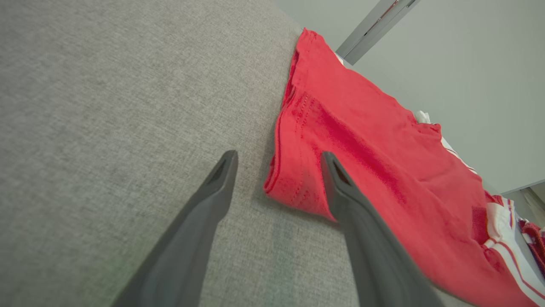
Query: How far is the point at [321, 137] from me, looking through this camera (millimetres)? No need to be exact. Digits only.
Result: 166
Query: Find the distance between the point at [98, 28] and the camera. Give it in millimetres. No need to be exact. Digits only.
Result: 124
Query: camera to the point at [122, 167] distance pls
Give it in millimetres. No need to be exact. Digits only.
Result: 94
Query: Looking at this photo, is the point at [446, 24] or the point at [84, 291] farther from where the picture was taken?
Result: point at [446, 24]
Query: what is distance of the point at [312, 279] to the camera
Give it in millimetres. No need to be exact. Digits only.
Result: 113
